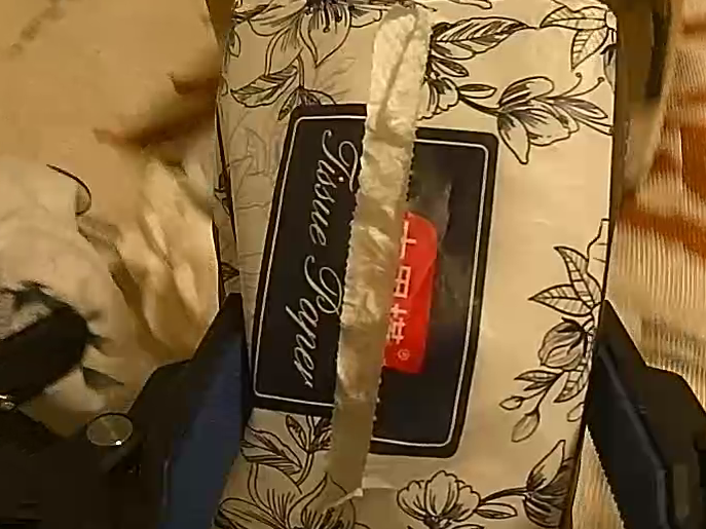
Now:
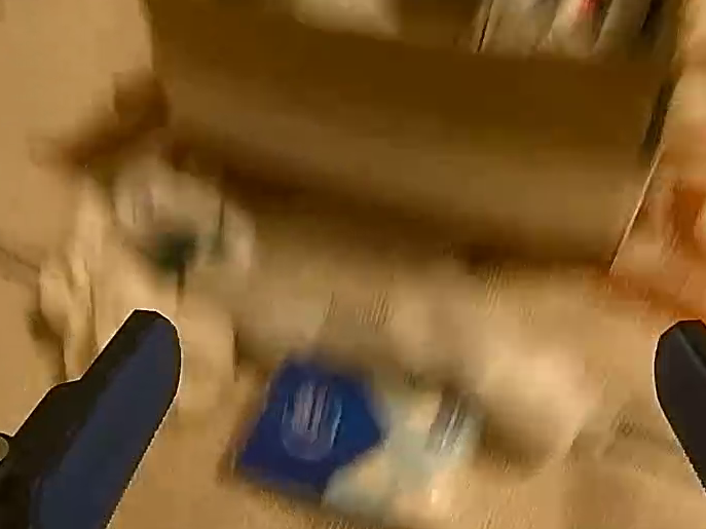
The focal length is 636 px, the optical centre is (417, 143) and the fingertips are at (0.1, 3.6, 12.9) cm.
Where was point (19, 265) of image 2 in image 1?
[96, 234]
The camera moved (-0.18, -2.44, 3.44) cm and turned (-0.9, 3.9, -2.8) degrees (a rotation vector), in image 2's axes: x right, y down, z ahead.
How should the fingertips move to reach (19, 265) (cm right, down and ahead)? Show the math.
Same point in image 1: (96, 234)
Lens distortion: too large to triangulate
Depth by eye ≈ 25.6 cm
Right of the camera ≈ -19.0 cm
Down from the camera ≈ 5.8 cm
From the fingertips = (right, down, depth) - fingertips = (-19.0, 5.8, 25.6) - (0.1, 3.6, 12.9) = (-19.1, 2.2, 12.7) cm
Would closing now pinch that exact spot? no
